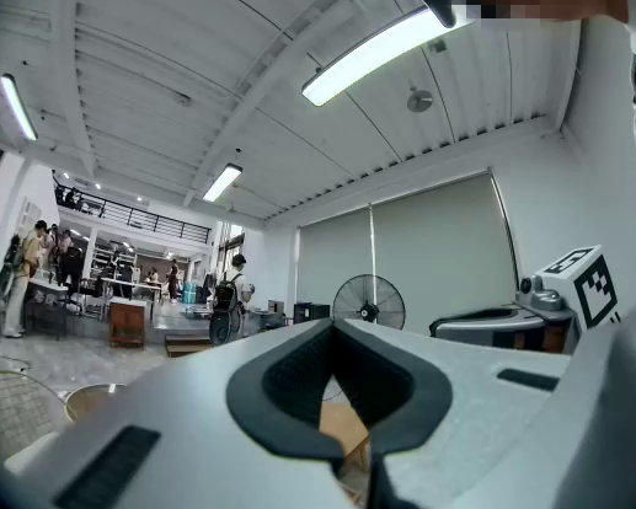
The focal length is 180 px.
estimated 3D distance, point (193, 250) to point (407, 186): 665.6 cm
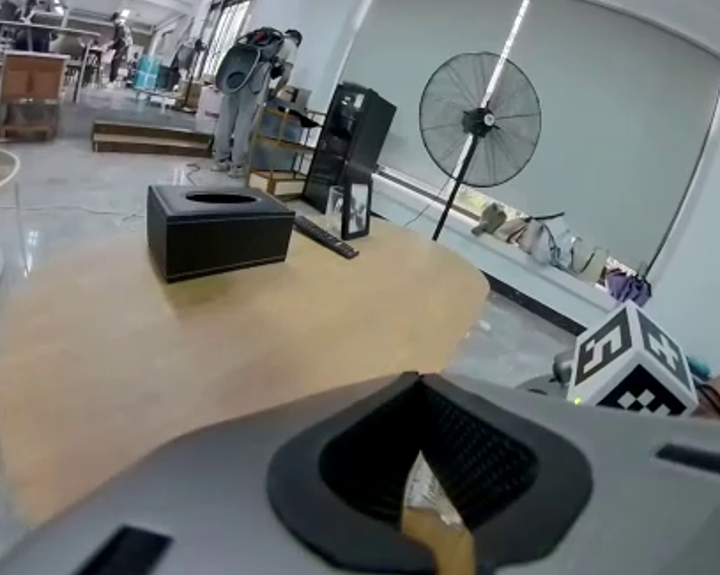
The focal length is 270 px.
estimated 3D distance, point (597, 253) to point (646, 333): 194.5 cm
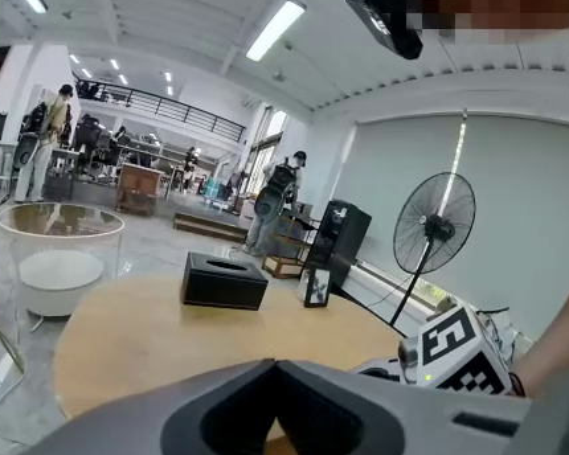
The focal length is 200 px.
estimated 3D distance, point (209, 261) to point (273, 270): 184.3 cm
